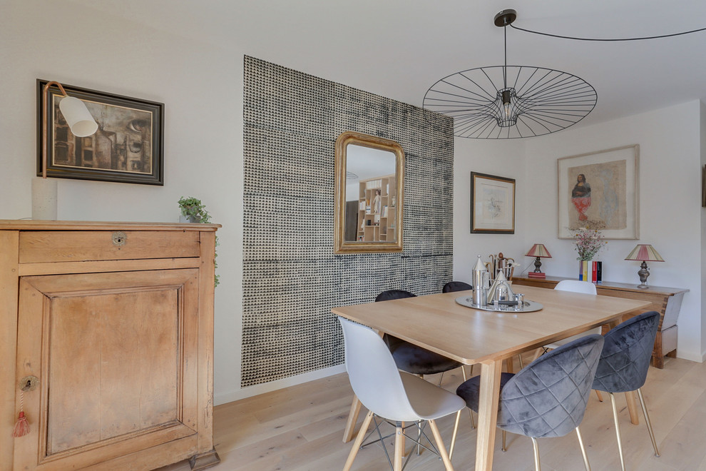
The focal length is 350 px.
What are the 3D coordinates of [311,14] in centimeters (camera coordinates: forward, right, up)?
(210, -25, 133)

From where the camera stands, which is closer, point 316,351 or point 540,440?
point 540,440

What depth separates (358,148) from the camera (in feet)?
10.3

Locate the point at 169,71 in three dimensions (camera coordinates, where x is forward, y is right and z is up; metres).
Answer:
(2.28, -1.19, 1.07)

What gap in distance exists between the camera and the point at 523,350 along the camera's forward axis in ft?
4.78

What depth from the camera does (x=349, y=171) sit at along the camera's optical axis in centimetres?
308

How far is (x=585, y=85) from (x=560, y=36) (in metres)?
0.75

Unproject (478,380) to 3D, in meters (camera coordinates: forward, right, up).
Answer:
(1.75, 0.63, -0.73)

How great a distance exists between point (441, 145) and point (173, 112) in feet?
8.39

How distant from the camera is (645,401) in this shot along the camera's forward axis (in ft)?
8.34

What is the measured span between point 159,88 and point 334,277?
1.85 m

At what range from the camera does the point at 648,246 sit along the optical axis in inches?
136

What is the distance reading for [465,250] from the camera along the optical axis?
3.98 metres

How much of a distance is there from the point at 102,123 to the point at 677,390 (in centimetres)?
445

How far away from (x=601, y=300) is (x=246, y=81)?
285 centimetres

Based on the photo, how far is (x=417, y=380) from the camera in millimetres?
1683

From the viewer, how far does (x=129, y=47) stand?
84.2 inches

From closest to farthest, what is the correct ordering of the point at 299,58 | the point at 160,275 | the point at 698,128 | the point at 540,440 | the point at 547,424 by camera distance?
the point at 547,424 → the point at 160,275 → the point at 540,440 → the point at 299,58 → the point at 698,128

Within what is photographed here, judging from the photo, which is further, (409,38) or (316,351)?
(316,351)

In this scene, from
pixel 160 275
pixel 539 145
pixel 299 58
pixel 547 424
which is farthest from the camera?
pixel 539 145

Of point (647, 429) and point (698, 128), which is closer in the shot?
point (647, 429)

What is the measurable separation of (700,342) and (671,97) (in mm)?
2337

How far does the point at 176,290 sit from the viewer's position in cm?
169
